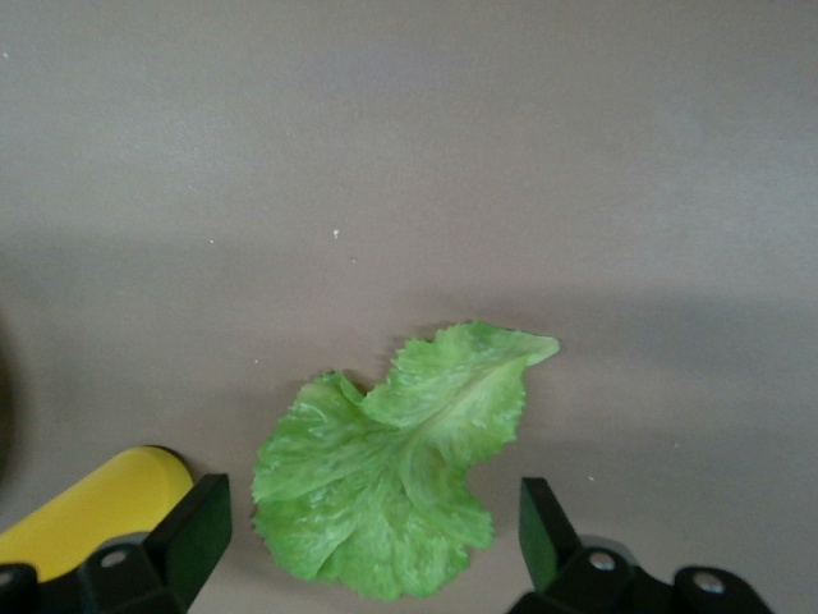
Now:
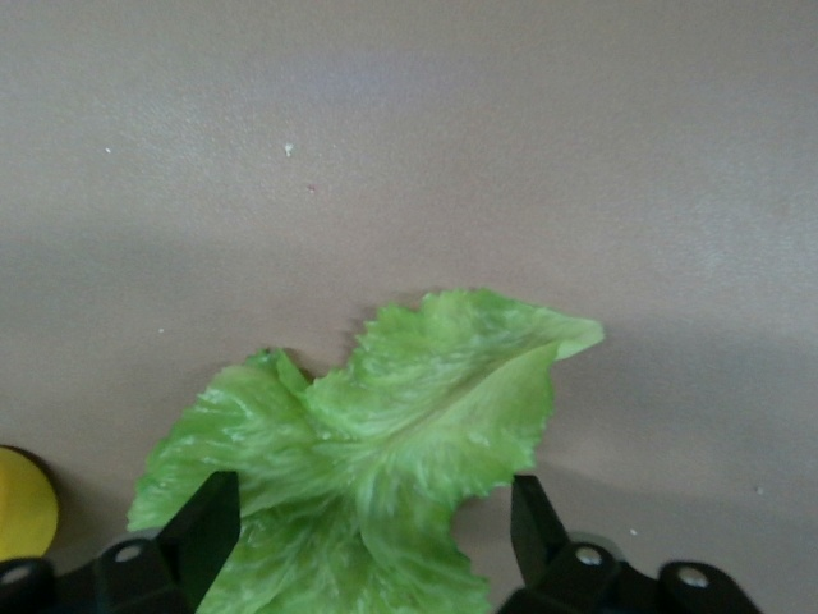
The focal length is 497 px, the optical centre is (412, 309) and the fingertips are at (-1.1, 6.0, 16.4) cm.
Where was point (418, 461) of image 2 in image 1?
[440, 440]
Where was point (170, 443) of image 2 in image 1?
[273, 441]
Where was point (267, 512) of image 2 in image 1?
[339, 481]
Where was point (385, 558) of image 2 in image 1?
[422, 505]
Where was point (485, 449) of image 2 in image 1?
[483, 430]
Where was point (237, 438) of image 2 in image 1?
[318, 435]
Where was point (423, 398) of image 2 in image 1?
[440, 398]
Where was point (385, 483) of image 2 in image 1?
[418, 457]
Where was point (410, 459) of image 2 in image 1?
[435, 440]
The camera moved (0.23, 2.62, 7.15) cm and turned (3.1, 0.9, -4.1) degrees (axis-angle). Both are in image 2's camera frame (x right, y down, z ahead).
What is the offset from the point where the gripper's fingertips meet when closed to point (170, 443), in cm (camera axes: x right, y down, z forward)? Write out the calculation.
Same point in image 1: (273, 441)
Lens distortion: small
Corrected for the turn = (273, 441) rotated by (-3.1, -0.9, 4.1) degrees = (252, 460)
Disparity in x = 252 − 170 = 82 px
Pixels from centre = 252 − 412 = -160 px
Depth = (focal length × move right − pixels from centre × move ahead) / disparity = (497 × 0.23 − (-160) × 7.15) / 82 = (114.31 − (-1144)) / 82 = 1258.31 / 82 = 15.3 cm
Right of the camera = (x − centre x) × depth / focal length = (170 − 412) × 15.3 / 497 = -7.4 cm
Down from the camera = (y − centre y) × depth / focal length = (443 − 309) × 15.3 / 497 = 4.1 cm
Offset = (right, down, depth) − fingertips = (-7.4, 4.1, 15.3) − (-1.1, 6.0, 16.4) = (-6.3, -1.9, -1.1) cm
Would the fingertips close on that exact spot? no
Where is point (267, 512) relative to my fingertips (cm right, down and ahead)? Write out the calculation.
Same point in image 1: (339, 481)
Lens distortion: small
Corrected for the turn = (339, 481) rotated by (-3.1, -0.9, 4.1) degrees = (316, 506)
Disparity in x = 316 − 267 = 49 px
Pixels from centre = 316 − 412 = -96 px
Depth = (focal length × move right − pixels from centre × move ahead) / disparity = (497 × 0.23 − (-96) × 7.15) / 49 = (114.31 − (-686.4)) / 49 = 800.71 / 49 = 16.3 cm
Right of the camera = (x − centre x) × depth / focal length = (267 − 412) × 16.3 / 497 = -4.8 cm
Down from the camera = (y − centre y) × depth / focal length = (512 − 309) × 16.3 / 497 = 6.7 cm
Offset = (right, down, depth) − fingertips = (-4.8, 6.7, 16.3) − (-1.1, 6.0, 16.4) = (-3.7, 0.7, -0.1) cm
Would the fingertips close on that exact spot? maybe
